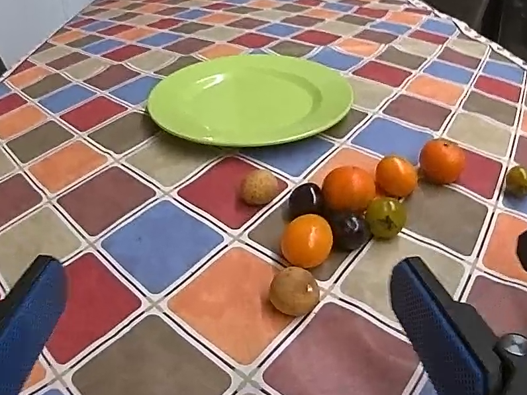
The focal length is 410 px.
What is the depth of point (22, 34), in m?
1.530
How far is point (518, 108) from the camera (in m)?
0.413
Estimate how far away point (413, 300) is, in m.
0.094
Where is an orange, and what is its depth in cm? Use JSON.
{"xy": [307, 237], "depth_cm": 24.4}
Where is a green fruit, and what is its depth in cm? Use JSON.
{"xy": [384, 216], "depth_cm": 25.7}
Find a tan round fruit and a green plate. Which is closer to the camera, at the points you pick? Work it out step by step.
Tan round fruit: pixel (292, 288), depth ≈ 21.3 cm
Green plate: pixel (245, 100), depth ≈ 45.3 cm
Comparison: 21.3 < 45.3
Answer: tan round fruit
